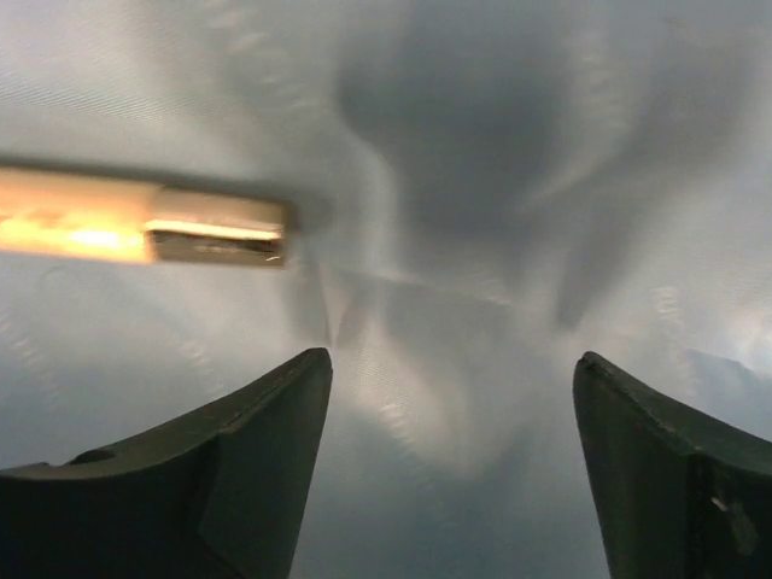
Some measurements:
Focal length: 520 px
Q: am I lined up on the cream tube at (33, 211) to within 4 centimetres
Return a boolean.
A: False
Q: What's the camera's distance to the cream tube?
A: Approx. 11.1 centimetres.
